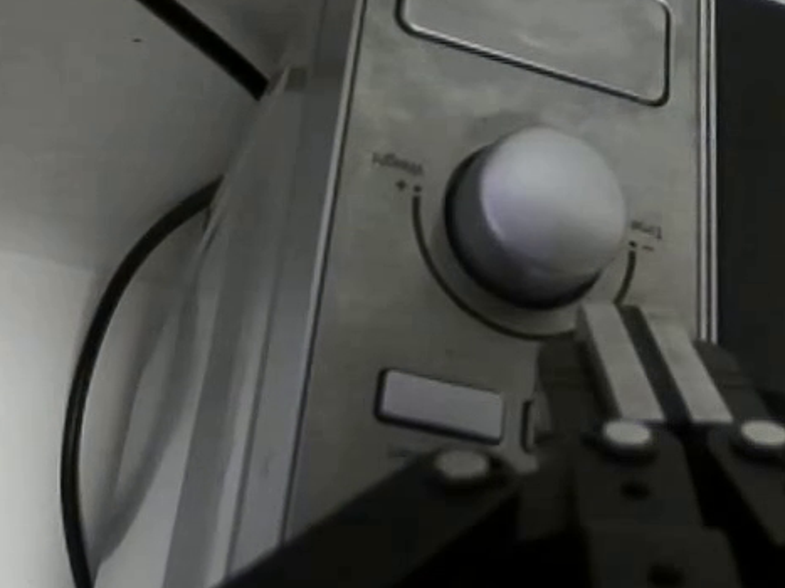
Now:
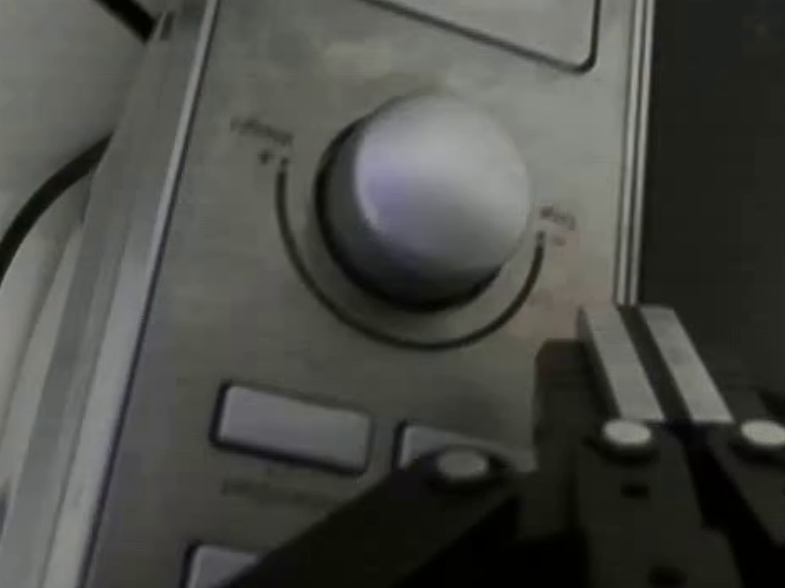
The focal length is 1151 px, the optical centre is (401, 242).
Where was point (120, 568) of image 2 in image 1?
[310, 520]
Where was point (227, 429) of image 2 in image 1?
[388, 406]
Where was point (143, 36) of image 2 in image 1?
[257, 93]
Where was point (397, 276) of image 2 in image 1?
[517, 280]
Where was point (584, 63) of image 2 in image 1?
[659, 98]
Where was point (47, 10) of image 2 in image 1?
[167, 71]
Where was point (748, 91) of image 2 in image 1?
out of view
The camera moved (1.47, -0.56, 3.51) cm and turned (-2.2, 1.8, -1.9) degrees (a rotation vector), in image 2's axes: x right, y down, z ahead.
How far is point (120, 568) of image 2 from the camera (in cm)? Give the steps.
Match in image 1: (310, 520)
Lens distortion: small
Without the rotation = (310, 520) rotated by (2.2, -1.8, 1.9) degrees = (266, 471)
Disparity in x = 266 - 120 = 146 px
Pixels from centre = 266 - 401 = -135 px
Depth = (focal length * move right - pixels from centre * move ahead) / disparity = (1151 * 1.47 - (-135) * 3.51) / 146 = (1691.97 - (-473.85)) / 146 = 2165.82 / 146 = 14.8 cm
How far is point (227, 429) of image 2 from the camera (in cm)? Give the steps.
Match in image 1: (388, 406)
Lens distortion: small
Without the rotation = (388, 406) rotated by (2.2, -1.8, 1.9) degrees = (347, 360)
Disparity in x = 347 - 227 = 120 px
Pixels from centre = 347 - 401 = -54 px
Depth = (focal length * move right - pixels from centre * move ahead) / disparity = (1151 * 1.47 - (-54) * 3.51) / 120 = (1691.97 - (-189.54)) / 120 = 1881.51 / 120 = 15.7 cm
